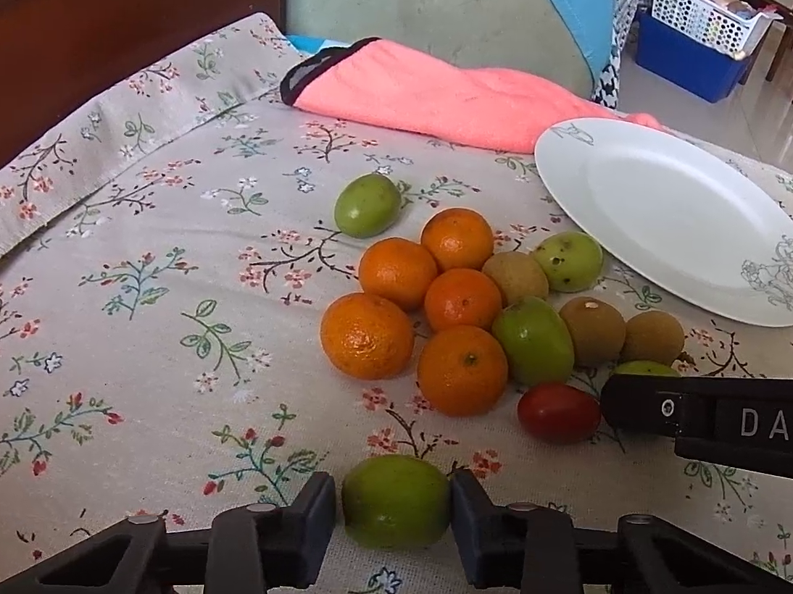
* **required jaw opening for the red tomato at (559, 414):** 21 millimetres
* **estimated depth of the round green fruit at (393, 499):** 140 millimetres
* **Distance (the pink towel at (385, 84), the red tomato at (559, 414)):** 263 millimetres
* **the red tomato at (559, 414) range from camera:** 184 millimetres
